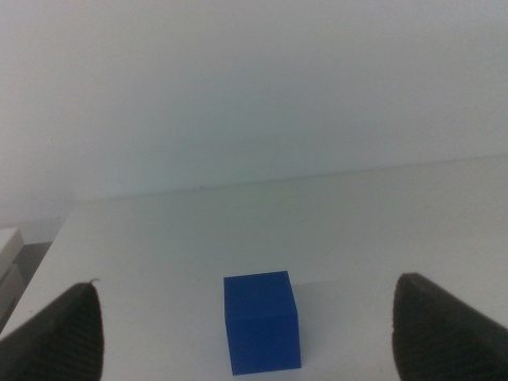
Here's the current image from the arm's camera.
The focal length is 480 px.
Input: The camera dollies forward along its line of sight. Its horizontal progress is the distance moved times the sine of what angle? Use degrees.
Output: 65
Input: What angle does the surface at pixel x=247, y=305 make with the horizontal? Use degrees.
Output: 1
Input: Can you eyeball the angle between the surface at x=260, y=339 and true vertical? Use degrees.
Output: 7
